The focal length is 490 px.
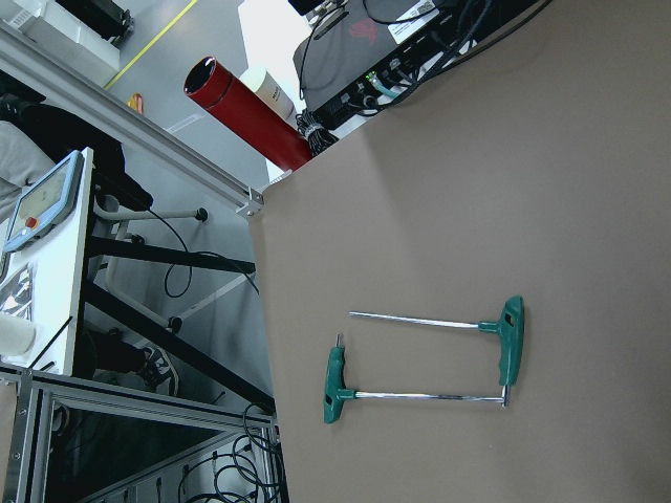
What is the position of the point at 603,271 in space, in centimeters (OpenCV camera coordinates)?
(23.5, 1.5, 42.9)

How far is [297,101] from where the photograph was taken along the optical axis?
0.88 metres

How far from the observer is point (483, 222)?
51.3 cm

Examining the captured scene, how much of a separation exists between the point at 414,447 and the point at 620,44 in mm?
458

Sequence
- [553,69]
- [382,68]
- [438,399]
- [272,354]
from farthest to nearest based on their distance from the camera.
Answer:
[382,68] → [272,354] → [553,69] → [438,399]

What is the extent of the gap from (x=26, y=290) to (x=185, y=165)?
894mm

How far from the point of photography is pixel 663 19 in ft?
1.59

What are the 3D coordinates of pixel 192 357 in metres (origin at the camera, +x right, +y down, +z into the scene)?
(-0.405, 0.292, 1.375)

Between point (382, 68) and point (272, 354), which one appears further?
point (382, 68)

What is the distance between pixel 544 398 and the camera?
1.370 ft

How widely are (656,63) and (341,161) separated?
36.8 centimetres

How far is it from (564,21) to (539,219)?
0.810 feet

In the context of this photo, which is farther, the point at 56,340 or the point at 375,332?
the point at 56,340

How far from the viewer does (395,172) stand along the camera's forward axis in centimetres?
60.7

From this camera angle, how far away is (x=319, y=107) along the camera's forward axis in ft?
2.55

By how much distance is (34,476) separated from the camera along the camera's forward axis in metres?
0.87

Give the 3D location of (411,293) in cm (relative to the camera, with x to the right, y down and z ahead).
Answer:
(8.2, 4.3, 53.0)

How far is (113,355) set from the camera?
174.8 centimetres

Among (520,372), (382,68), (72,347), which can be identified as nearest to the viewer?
(520,372)

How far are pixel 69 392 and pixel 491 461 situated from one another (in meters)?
0.90

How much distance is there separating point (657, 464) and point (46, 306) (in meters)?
1.22

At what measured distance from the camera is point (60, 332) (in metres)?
1.08
